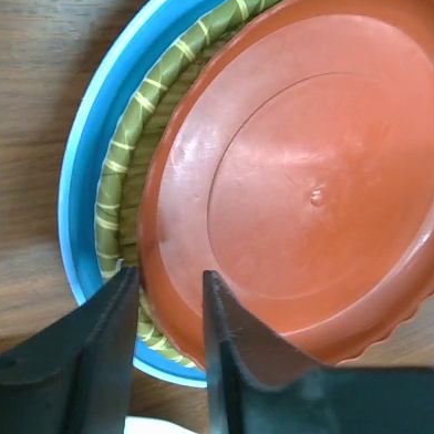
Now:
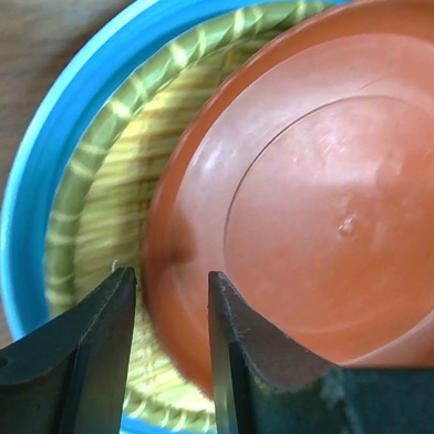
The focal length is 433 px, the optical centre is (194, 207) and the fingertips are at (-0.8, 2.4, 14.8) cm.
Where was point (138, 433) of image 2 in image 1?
[155, 367]
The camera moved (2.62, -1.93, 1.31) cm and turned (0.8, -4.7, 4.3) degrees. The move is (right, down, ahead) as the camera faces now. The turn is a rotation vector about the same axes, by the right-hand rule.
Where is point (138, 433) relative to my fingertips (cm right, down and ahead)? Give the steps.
In image 1: (155, 367)
Lens distortion: small
Without the rotation = (155, 367) rotated by (-0.8, 4.7, -4.3) degrees = (203, 375)
Shift in x = 203 - 138 = 65 px
Pixels from centre = 203 - 194 = 9 px
Depth = (focal length * move right - pixels from centre * move ahead) / shift = (433 * 2.62 - 9 * 1.31) / 65 = (1134.46 - 11.79) / 65 = 1122.67 / 65 = 17.3 cm
Right of the camera = (x - centre x) * depth / focal length = (138 - 194) * 17.3 / 433 = -2.2 cm
Down from the camera = (y - centre y) * depth / focal length = (433 - 207) * 17.3 / 433 = 9.0 cm
Offset = (right, down, depth) - fingertips = (-2.2, 9.0, 17.3) - (-0.8, 2.4, 14.8) = (-1.4, 6.6, 2.5) cm
Is that point where the fingertips would close? no
